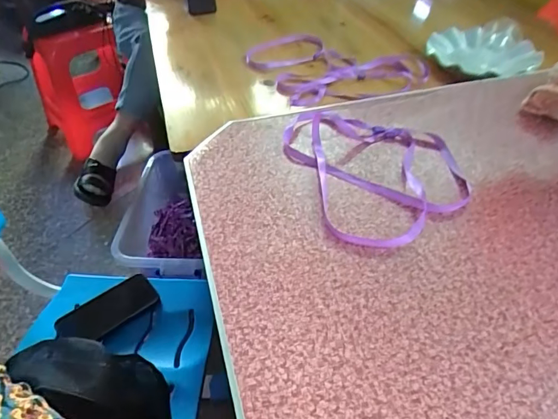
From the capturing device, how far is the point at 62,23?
168.1cm

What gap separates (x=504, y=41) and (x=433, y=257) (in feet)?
1.544

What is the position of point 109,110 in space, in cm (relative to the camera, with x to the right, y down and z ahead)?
(-61.5, -35.7, 152.8)

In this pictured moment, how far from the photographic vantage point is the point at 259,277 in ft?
1.194

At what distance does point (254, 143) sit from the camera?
50.2 cm

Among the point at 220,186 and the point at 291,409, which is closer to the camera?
the point at 291,409

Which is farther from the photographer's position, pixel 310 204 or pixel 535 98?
pixel 535 98

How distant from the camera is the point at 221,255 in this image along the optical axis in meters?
0.384

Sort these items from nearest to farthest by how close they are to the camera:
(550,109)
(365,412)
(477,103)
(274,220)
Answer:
1. (365,412)
2. (274,220)
3. (550,109)
4. (477,103)

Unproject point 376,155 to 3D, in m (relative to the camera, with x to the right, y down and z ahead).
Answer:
(0.112, -0.062, 0.485)

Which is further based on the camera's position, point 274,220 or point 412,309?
point 274,220

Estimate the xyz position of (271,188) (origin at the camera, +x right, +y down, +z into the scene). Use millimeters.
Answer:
(-8, -22, 446)

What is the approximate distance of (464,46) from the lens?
0.709m

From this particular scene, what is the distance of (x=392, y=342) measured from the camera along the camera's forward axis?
0.319 meters

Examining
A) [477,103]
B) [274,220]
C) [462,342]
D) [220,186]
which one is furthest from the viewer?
[477,103]

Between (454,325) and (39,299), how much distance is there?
128.7 cm

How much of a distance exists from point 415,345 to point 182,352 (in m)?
0.473

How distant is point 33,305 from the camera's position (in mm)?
1264

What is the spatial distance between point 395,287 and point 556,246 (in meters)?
0.158

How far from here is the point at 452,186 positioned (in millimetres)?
440

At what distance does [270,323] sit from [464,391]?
0.145 metres

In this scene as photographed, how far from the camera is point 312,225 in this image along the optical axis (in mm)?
408

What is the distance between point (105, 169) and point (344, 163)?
86.6cm
